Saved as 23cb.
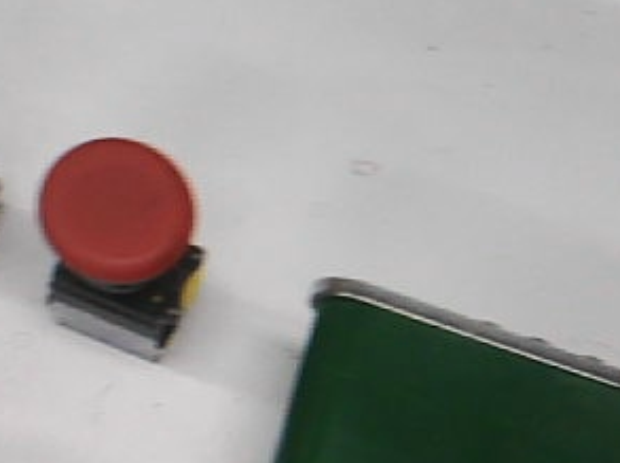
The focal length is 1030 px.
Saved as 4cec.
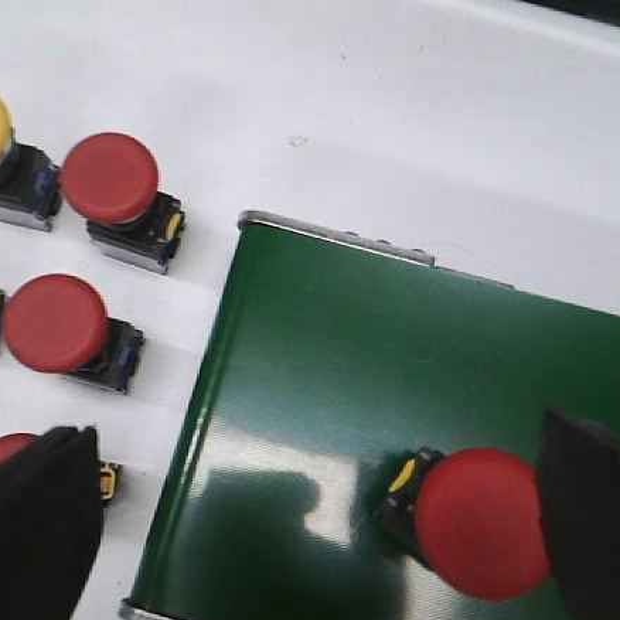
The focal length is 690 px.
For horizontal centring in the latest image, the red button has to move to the right.
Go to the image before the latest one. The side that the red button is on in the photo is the left.
